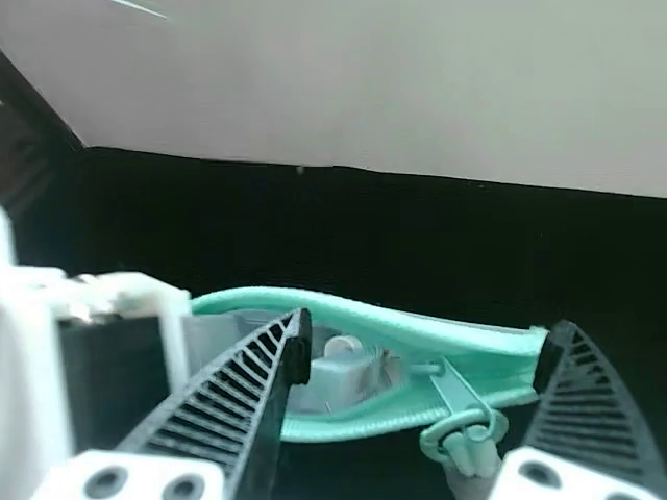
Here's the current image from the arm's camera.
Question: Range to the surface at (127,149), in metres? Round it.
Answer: 0.63 metres.

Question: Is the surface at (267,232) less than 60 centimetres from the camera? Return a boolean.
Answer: True

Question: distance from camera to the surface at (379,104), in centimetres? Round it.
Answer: 39 centimetres.

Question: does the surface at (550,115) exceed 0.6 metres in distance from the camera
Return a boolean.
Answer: False

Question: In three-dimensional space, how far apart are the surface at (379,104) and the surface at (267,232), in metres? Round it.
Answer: 0.16 metres.

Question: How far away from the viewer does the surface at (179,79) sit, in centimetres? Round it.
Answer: 46 centimetres.

